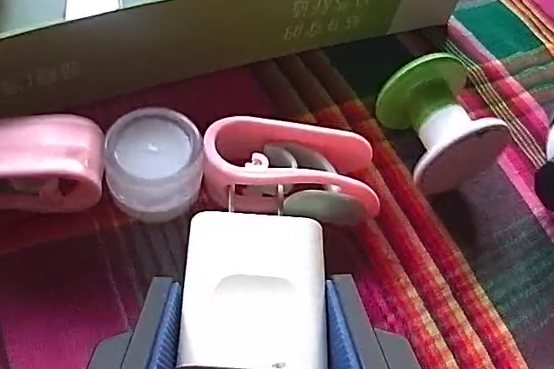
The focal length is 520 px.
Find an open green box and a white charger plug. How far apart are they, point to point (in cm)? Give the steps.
Open green box: pixel (122, 63), depth ≈ 15.6 cm
White charger plug: pixel (249, 259), depth ≈ 11.7 cm
Gap in the image plane ≈ 6.5 cm
Depth gap = 15.6 - 11.7 = 3.9 cm
Distance = sqrt(gap in the image plane^2 + depth gap^2) = sqrt(6.5^2 + 3.9^2) = 7.6 cm
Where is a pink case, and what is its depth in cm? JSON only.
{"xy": [20, 160], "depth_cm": 12.2}
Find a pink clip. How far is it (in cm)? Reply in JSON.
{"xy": [292, 164], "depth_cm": 13.9}
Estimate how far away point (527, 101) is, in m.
0.192
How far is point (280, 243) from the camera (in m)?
0.120
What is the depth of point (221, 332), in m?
0.106
